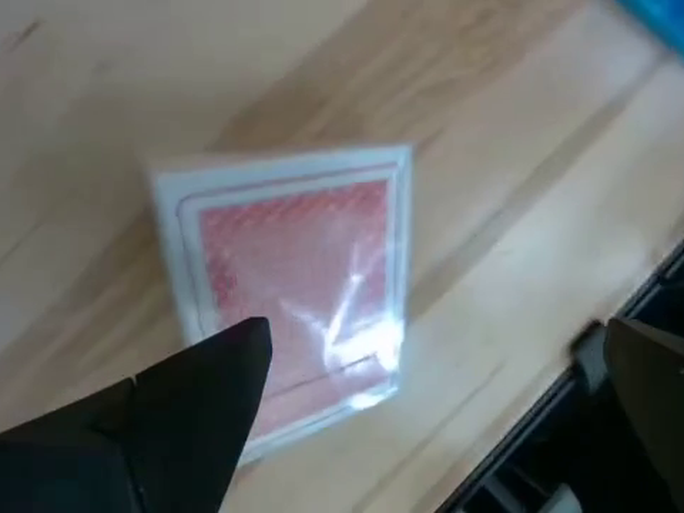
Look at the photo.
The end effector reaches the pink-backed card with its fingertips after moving 4.2 cm left, 0.2 cm up and 2.6 cm forward.
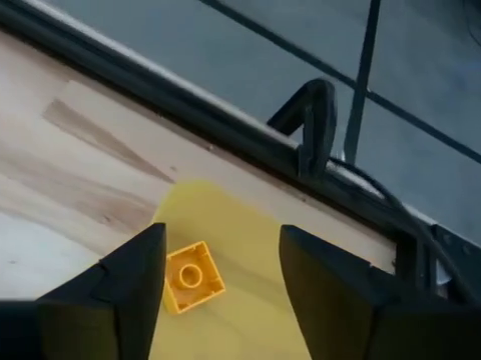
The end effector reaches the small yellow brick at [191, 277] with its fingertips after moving 1.1 cm left, 6.5 cm down and 6.5 cm forward.
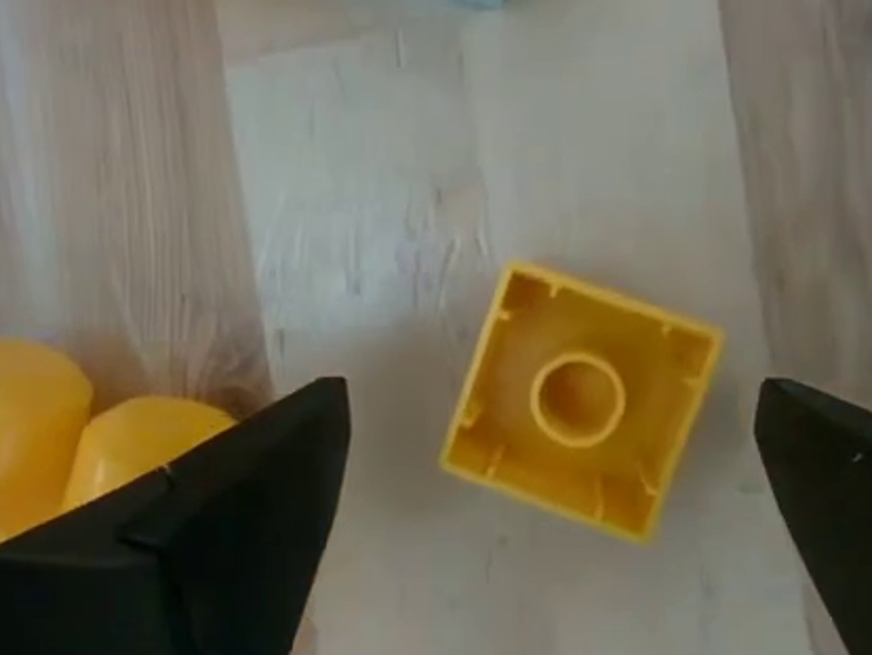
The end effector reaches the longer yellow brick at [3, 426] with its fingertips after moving 8.8 cm left, 0.0 cm down and 0.4 cm back.
